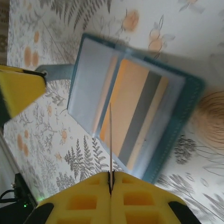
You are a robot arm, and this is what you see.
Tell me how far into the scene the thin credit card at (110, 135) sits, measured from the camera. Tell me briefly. Approximately 0.181 meters.
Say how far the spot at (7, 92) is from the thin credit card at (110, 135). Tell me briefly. I get 0.098 meters.
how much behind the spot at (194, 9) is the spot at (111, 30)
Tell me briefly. I'd say 0.060 meters.
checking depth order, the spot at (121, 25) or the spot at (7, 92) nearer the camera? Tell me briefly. The nearer one is the spot at (7, 92).
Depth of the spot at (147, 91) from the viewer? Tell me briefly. About 0.143 meters.
